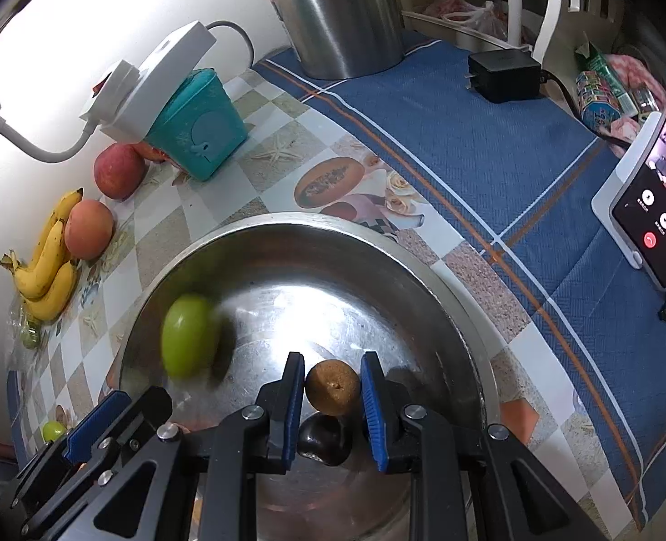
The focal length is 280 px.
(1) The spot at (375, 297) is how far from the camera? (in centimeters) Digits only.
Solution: 14
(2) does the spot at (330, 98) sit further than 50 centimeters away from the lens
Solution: No.
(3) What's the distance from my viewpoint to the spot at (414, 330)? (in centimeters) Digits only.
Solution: 13
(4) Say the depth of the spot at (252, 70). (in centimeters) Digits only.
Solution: 31
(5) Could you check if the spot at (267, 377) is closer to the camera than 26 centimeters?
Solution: Yes.
